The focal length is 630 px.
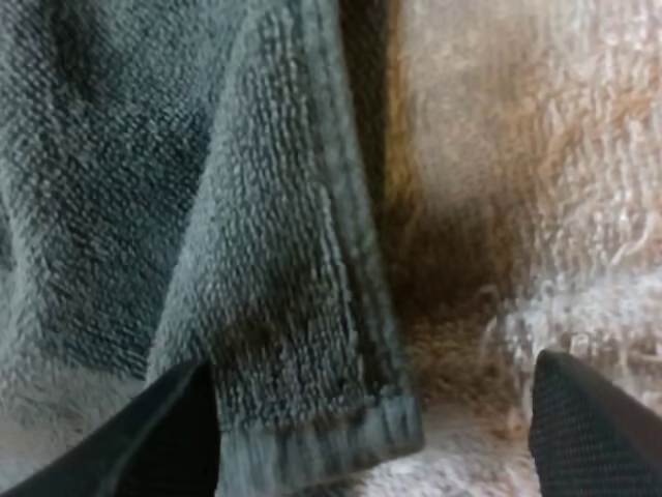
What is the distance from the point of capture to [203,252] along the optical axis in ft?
0.44

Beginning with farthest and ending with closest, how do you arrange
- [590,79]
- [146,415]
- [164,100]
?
1. [164,100]
2. [590,79]
3. [146,415]

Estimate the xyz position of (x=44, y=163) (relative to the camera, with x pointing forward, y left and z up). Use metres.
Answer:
(0.156, 0.072, 0.023)

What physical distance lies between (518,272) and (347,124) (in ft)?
0.16

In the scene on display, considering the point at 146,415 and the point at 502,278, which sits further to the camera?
the point at 502,278

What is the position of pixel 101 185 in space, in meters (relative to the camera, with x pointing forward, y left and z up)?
(0.158, 0.059, 0.018)

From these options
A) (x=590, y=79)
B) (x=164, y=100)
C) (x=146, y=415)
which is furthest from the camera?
(x=164, y=100)

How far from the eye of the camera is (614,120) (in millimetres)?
123

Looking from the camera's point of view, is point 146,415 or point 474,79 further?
point 474,79

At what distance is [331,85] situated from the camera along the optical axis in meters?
0.12

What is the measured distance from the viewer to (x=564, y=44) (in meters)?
0.12

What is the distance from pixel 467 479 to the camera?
146mm

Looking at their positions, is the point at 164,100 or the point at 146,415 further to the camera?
the point at 164,100

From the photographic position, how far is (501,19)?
0.422 ft

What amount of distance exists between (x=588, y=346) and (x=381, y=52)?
0.07 metres

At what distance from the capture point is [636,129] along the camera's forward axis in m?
0.12

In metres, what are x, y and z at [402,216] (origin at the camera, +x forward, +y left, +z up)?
(0.142, -0.015, 0.009)

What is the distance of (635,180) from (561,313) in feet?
0.10

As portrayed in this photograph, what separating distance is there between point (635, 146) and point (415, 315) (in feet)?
0.19

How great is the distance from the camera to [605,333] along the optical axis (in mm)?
129

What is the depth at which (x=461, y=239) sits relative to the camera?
138 millimetres

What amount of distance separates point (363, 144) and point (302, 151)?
16mm

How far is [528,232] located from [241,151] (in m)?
0.06
